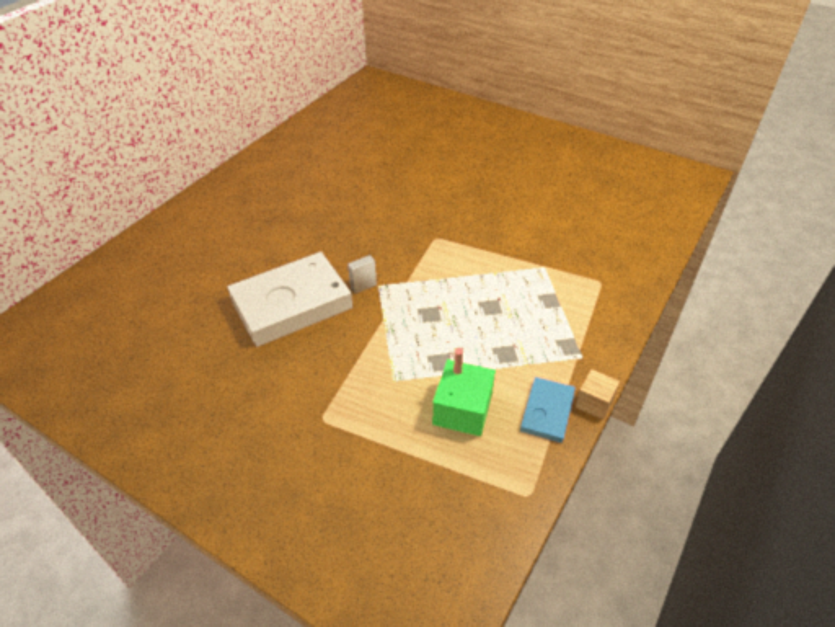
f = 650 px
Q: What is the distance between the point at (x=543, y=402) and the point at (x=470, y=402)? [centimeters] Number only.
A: 12.2
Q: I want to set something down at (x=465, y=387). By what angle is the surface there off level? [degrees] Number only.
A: 0
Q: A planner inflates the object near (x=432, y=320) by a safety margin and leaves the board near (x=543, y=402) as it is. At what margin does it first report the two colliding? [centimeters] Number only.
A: 3.3
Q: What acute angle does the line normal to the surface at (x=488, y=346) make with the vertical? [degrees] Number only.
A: 0
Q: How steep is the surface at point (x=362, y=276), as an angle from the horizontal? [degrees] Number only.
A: 90
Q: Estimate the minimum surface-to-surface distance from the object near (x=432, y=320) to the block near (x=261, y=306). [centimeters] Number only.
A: 4.9
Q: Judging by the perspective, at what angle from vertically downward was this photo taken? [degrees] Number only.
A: 44
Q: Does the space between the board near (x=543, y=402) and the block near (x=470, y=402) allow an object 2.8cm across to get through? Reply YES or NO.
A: YES.
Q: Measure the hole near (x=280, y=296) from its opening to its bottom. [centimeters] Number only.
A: 0.6
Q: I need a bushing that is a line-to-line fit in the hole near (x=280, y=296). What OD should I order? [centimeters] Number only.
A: 4.9
